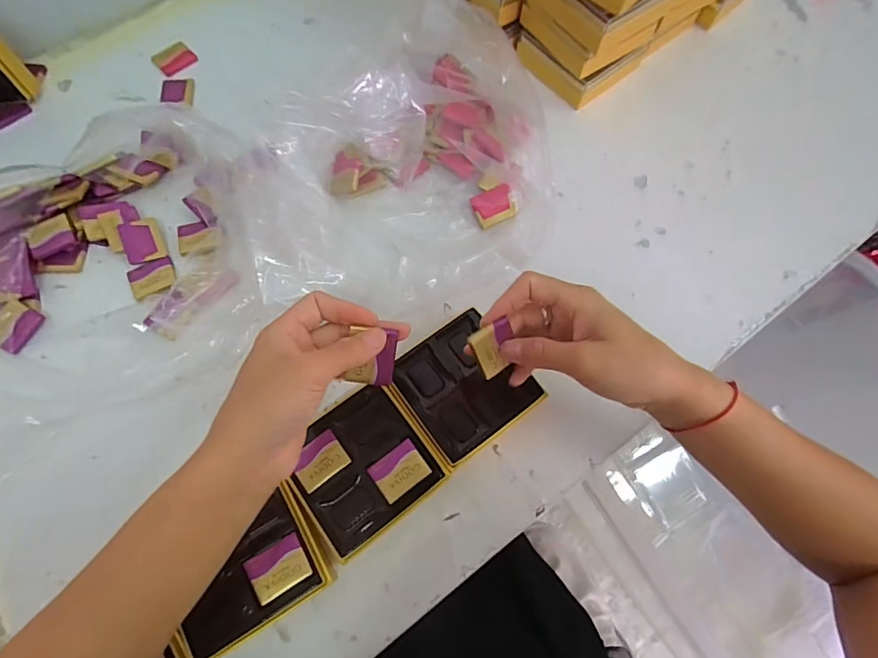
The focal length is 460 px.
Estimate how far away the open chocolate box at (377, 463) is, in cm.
35.2
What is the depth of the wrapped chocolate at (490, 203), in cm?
43.6
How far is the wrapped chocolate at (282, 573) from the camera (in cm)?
31.8
